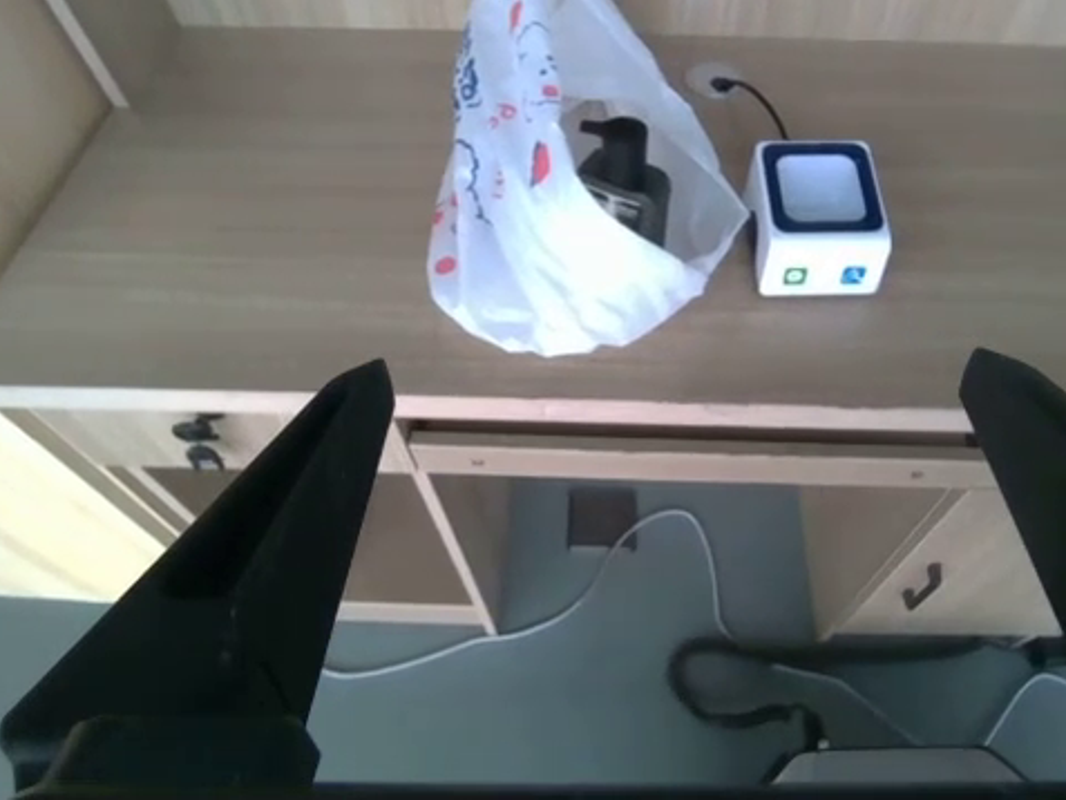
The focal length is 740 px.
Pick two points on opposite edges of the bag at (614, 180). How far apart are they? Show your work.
Real size ≈ 21.3 cm
Edges: (451, 158), (736, 197)
Size in pixels = √((736 - 451)² + (197 - 158)²) = 288 px
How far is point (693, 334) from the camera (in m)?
0.559
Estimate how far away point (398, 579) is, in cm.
104.5
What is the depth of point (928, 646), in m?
1.164
